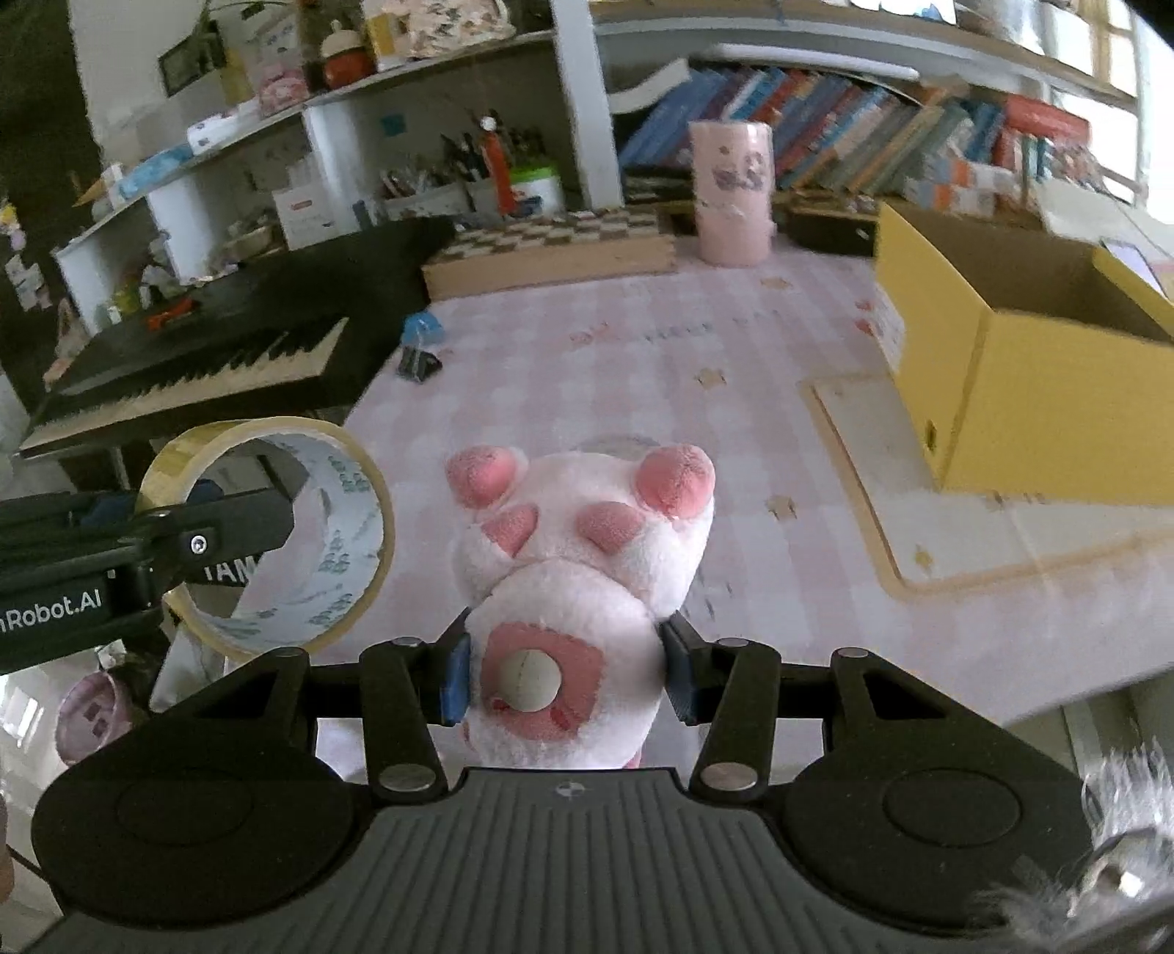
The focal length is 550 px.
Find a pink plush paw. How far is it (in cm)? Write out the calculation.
Location: (609, 525)
Edge pixels: (584, 506), (632, 539)
Apparent span = √((632 − 584)² + (539 − 506)²) = 58 px
Physical span ≈ 1.4 cm
Distance = focal length × physical span ÷ apparent span = 550 × 1.4 ÷ 58 = 13.3 cm
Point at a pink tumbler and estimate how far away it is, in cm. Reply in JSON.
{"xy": [731, 153], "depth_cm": 46.4}
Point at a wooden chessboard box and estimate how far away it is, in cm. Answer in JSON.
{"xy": [580, 246], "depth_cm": 54.3}
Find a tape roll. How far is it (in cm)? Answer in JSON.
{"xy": [344, 581], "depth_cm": 18.6}
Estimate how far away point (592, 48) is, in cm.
49.5
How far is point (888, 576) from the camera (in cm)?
23.5
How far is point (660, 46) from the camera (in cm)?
65.6
